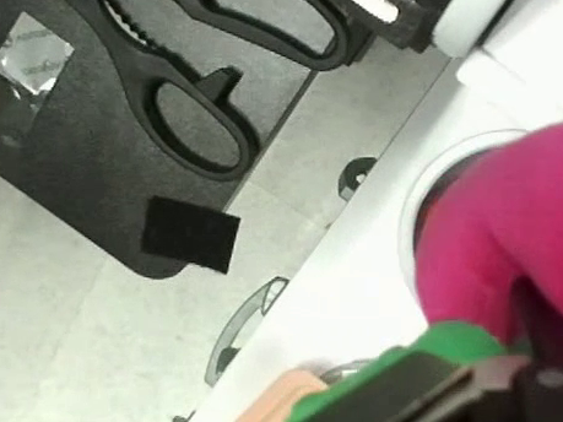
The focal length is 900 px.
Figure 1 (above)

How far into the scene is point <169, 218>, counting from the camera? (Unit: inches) 15.5 inches.
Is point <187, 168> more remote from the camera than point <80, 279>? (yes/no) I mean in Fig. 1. No.
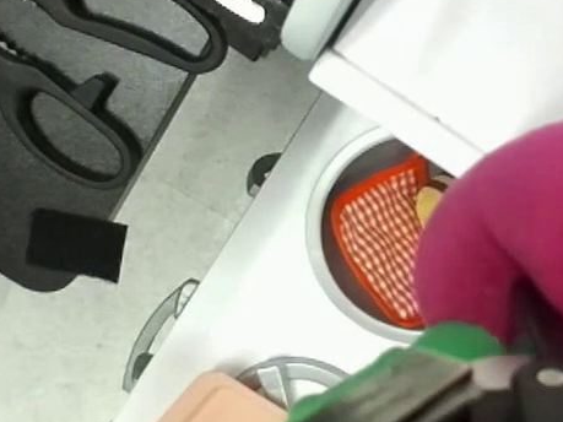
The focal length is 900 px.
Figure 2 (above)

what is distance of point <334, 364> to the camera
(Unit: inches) 26.3 inches.
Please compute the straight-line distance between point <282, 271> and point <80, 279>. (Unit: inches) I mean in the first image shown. 11.3 inches.
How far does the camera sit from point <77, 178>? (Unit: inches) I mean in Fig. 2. 15.1 inches.
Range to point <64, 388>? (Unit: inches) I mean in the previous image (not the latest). 51.9 inches.
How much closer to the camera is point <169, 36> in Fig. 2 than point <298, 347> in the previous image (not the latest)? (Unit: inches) 12.5 inches.
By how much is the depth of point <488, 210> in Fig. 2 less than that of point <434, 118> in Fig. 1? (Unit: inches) 17.6 inches.
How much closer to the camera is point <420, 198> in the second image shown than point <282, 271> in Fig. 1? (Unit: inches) 21.3 inches.
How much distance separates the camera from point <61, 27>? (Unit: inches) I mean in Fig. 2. 14.6 inches.
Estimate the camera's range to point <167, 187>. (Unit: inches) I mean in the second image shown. 45.1 inches.
